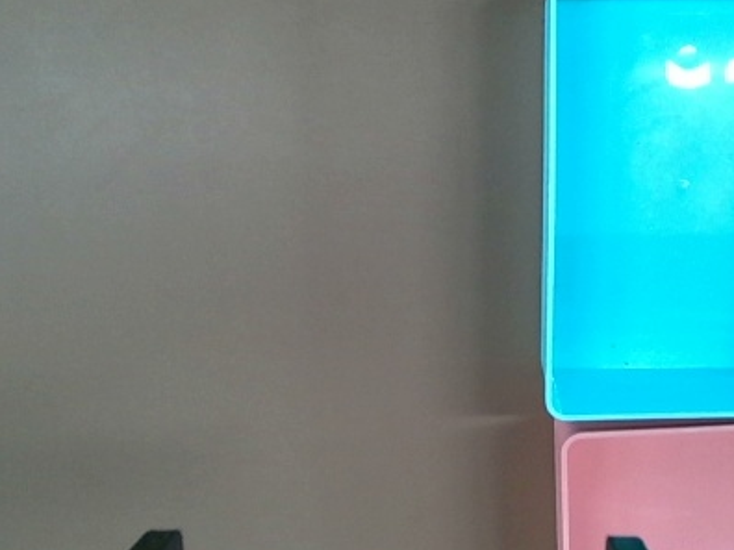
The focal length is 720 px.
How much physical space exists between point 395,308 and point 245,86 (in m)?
0.212

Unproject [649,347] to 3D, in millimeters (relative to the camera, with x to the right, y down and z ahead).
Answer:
(233, 59, 567)

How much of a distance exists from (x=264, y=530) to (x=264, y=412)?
106mm

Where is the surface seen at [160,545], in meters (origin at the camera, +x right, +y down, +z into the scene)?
(-0.040, 0.053, 0.144)

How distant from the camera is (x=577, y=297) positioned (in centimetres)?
57.0

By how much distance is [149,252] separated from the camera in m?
0.606

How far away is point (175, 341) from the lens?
61.3 centimetres

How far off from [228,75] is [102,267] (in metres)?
0.188

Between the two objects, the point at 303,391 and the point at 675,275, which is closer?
the point at 675,275

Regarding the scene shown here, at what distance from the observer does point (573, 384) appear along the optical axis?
54.5cm

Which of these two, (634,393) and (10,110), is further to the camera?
(10,110)

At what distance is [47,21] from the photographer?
593mm

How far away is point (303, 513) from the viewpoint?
24.36 inches

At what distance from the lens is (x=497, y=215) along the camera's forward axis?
57.0cm

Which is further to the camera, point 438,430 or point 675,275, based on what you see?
point 438,430

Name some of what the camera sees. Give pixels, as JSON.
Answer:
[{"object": "blue bin", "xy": [551, 215]}]

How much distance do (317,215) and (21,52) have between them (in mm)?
265

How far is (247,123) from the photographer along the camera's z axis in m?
0.584
